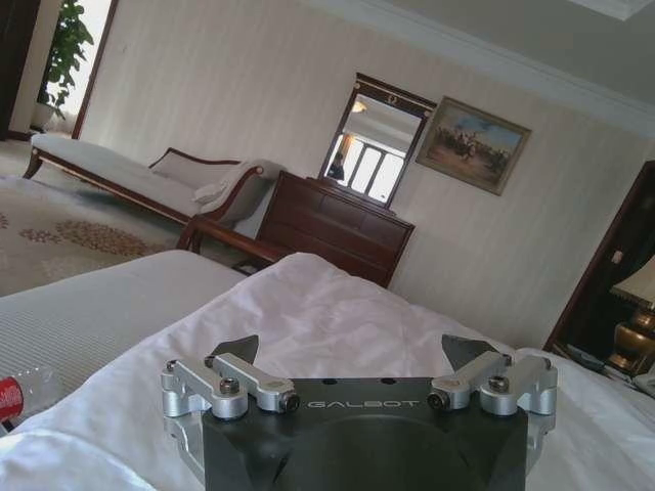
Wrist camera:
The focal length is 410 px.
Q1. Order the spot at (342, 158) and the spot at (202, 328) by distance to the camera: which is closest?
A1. Looks like the spot at (202, 328).

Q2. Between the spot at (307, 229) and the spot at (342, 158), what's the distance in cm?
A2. I get 79 cm.

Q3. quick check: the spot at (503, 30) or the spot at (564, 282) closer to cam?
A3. The spot at (503, 30) is nearer the lens.

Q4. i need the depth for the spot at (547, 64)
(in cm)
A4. I'd say 328 cm.

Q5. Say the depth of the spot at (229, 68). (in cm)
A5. About 365 cm from the camera.

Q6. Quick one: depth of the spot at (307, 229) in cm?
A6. Depth: 328 cm.

